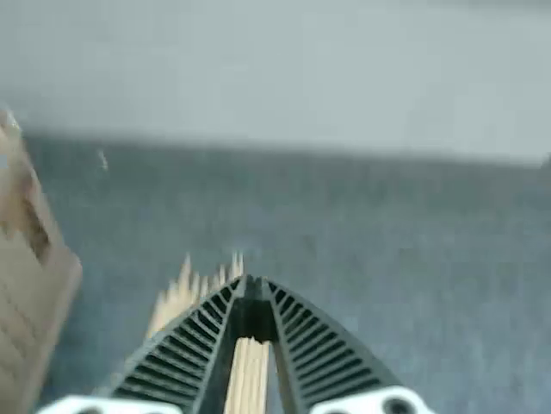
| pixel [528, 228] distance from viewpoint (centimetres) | 42.3 |
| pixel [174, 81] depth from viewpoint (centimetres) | 43.6 |
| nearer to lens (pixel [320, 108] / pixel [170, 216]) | pixel [170, 216] |
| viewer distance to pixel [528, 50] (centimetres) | 43.0 |
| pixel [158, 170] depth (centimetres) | 41.7 |
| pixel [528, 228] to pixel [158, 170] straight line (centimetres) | 40.4 |
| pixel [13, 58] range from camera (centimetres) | 40.7 |
